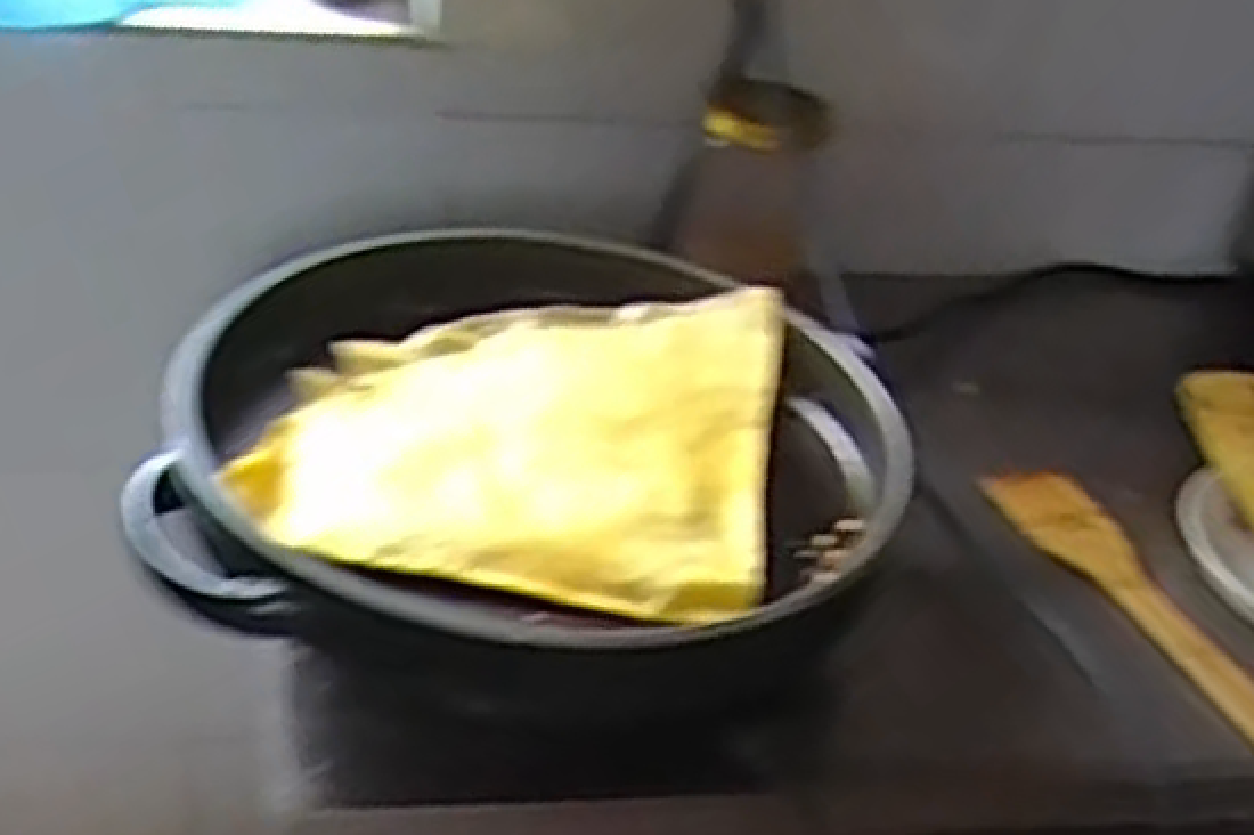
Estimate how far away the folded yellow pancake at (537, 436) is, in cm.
77.4
